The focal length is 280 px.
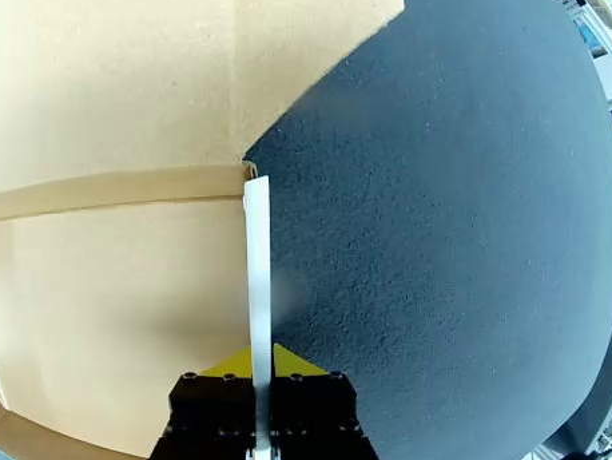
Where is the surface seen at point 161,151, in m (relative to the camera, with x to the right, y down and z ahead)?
(-0.056, -0.032, 0.098)

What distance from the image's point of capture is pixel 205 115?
0.100m

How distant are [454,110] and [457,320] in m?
0.102

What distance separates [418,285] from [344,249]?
3.9 centimetres

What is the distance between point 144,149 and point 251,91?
49mm

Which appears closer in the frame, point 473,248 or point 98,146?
point 98,146

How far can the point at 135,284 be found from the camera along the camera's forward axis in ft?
0.306

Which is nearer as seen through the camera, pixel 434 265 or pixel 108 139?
pixel 108 139

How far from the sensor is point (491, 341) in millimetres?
126

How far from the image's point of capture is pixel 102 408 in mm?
88

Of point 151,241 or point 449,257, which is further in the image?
point 449,257

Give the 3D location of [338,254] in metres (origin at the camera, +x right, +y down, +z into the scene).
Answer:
(0.013, 0.010, 0.110)

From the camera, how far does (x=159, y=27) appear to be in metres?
0.094

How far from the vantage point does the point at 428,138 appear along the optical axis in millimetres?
115

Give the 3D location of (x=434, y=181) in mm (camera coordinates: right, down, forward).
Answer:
(58, -22, 116)

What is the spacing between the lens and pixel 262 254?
0.224 feet

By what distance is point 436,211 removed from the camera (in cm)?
11.6

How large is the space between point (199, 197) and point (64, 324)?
8.6cm

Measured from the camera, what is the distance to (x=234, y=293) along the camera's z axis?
0.330 ft

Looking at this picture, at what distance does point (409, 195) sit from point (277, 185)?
56mm

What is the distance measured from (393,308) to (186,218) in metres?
0.093
